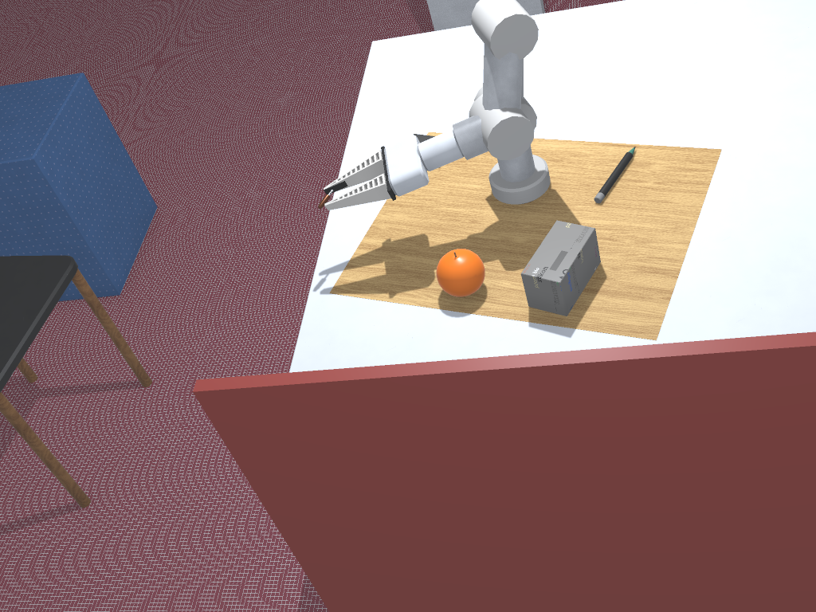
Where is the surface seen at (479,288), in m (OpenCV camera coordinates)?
(0.112, -0.028, 1.598)

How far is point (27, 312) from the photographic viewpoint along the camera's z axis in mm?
2349

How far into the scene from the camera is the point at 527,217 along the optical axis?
171.0 cm

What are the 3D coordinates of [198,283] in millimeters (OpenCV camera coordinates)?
(-617, -67, 3009)

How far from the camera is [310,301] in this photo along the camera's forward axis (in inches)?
66.89

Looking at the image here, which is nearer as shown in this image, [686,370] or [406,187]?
[686,370]

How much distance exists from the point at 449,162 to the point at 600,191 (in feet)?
0.876

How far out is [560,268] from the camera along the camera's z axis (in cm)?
150.2

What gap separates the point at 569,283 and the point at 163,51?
3.017 meters

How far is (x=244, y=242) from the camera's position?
309.0cm

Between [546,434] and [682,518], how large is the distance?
0.256 metres

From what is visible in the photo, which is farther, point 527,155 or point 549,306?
point 527,155

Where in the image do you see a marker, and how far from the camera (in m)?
(614, 176), 1.708 m

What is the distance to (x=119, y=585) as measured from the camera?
91.42 inches

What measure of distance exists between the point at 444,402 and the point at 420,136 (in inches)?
29.70

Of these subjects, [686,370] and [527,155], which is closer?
[686,370]

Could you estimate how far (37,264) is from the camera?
2.471 meters

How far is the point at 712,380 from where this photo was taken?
1.173m
